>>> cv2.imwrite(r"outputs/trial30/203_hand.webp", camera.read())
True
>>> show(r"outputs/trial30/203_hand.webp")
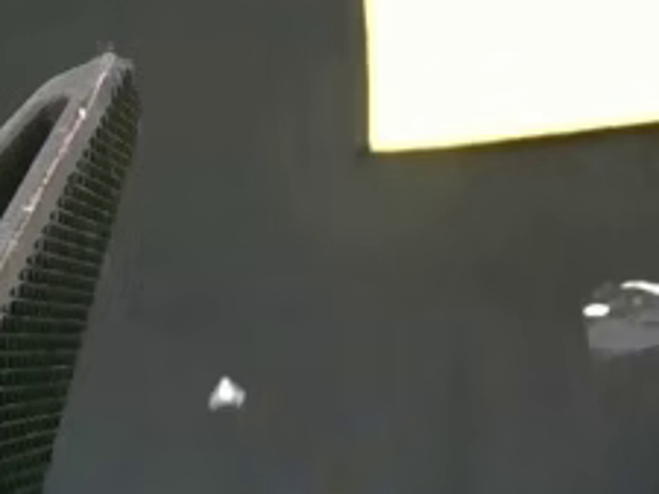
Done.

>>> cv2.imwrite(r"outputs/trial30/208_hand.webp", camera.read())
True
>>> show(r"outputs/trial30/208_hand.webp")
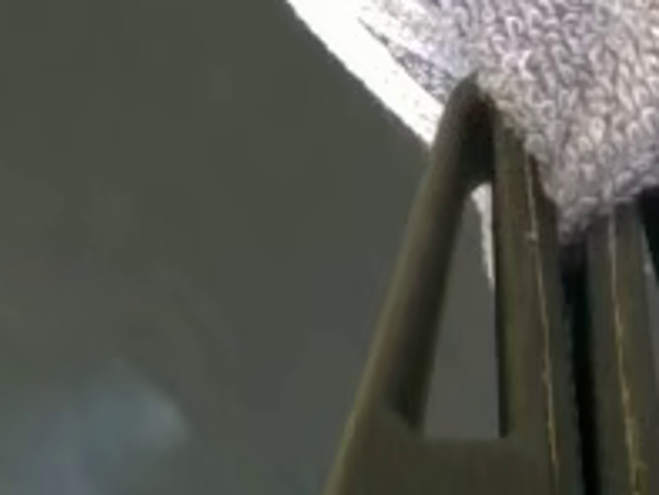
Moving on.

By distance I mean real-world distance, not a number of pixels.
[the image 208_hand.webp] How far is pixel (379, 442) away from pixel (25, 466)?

Approximately 221 mm.

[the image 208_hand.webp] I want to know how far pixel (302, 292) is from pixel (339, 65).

My estimate is 56 mm.

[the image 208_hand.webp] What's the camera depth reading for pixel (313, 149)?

The camera is 229 mm from pixel (313, 149).

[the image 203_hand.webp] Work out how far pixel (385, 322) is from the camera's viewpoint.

About 442 mm from the camera.

